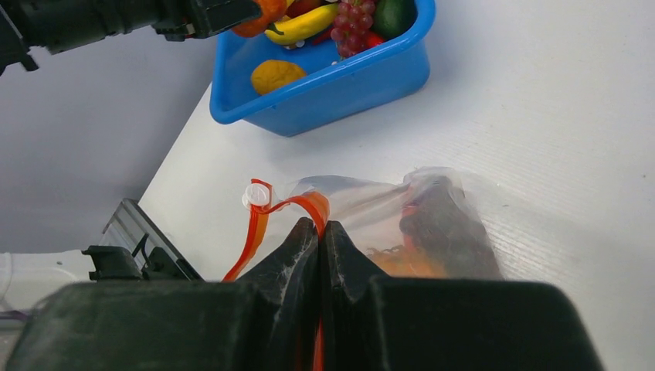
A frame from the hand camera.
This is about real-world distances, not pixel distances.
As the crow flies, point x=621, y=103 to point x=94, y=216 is 890 mm.
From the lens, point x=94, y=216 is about 710 mm away.
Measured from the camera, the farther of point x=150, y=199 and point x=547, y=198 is point x=150, y=199.
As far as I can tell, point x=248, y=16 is 359 mm from the camera.
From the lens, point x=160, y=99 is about 693 mm away.
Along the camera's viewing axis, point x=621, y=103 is 327 mm out.
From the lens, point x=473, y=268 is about 342 mm away.
